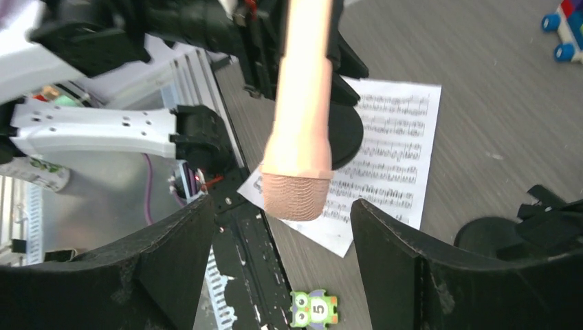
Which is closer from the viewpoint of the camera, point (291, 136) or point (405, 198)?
point (291, 136)

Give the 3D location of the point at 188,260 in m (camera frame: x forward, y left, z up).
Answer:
(0.111, 0.037, -0.035)

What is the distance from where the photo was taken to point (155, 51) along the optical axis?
66.7 cm

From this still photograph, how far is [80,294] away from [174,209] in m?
0.542

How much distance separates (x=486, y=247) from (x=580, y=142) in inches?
8.55

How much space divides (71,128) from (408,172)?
490 mm

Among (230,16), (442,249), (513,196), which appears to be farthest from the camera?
(513,196)

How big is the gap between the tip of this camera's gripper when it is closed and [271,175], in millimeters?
36

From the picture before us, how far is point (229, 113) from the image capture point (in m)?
0.615

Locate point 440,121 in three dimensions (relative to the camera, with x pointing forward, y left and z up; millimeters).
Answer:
(494, -255, 79)

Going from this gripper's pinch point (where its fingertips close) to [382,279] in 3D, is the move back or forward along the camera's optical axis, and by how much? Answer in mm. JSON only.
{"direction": "back", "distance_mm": 47}

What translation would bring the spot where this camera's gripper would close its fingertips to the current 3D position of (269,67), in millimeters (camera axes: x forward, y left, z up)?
(87, 12, 99)

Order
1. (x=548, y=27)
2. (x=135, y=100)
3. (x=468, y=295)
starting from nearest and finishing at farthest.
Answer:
(x=468, y=295)
(x=548, y=27)
(x=135, y=100)

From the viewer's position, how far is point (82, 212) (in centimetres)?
61.7

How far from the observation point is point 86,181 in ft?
2.121

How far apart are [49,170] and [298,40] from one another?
2.193 ft

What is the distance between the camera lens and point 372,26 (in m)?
0.599

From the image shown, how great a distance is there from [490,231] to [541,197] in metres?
0.183

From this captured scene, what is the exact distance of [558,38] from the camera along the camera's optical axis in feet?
1.619

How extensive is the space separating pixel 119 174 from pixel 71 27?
451 mm

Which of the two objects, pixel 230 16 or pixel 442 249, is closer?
pixel 442 249

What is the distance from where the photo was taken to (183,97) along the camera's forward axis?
65.5 cm

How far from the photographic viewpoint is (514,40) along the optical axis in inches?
20.18

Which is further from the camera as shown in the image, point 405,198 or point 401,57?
point 401,57

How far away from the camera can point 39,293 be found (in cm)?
4.8

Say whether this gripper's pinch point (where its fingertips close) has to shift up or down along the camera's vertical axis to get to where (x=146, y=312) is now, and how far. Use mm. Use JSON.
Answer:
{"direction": "down", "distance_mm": 20}

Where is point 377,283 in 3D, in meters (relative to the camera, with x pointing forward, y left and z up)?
(0.108, -0.033, -0.042)
